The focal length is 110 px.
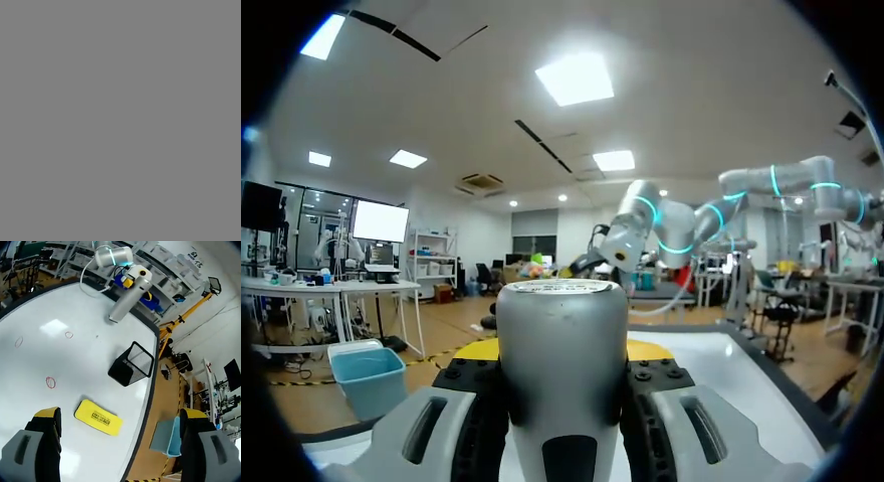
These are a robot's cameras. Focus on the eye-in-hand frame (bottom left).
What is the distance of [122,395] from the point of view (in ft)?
0.964

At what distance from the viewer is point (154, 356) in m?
0.489

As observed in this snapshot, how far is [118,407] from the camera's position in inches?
10.60

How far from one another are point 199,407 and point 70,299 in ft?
11.806

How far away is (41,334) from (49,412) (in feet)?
0.867

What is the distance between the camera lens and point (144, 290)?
0.260 metres

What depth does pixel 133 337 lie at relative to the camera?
0.460m

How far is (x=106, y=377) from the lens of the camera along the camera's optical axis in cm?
29.3

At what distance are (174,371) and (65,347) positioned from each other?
7.906 feet

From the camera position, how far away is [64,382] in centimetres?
22.5

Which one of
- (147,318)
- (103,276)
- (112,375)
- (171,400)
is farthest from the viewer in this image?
(171,400)

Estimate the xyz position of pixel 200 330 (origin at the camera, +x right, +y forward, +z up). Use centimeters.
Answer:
(185.3, 187.8, 74.5)

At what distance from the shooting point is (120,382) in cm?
30.2

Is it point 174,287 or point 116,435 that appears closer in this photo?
point 116,435

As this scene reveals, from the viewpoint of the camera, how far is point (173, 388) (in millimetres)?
1867

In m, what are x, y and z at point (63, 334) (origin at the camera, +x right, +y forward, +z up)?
(-0.170, 0.280, 0.083)

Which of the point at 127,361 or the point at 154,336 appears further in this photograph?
the point at 154,336

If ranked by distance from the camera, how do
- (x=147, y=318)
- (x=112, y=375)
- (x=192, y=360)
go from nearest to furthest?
(x=112, y=375) → (x=147, y=318) → (x=192, y=360)

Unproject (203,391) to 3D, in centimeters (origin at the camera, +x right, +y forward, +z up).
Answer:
(205.2, 192.3, -70.6)

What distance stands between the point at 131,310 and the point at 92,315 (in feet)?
0.951

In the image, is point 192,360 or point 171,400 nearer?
point 171,400

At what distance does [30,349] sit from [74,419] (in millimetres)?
210

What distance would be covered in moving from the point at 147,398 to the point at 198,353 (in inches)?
110.64
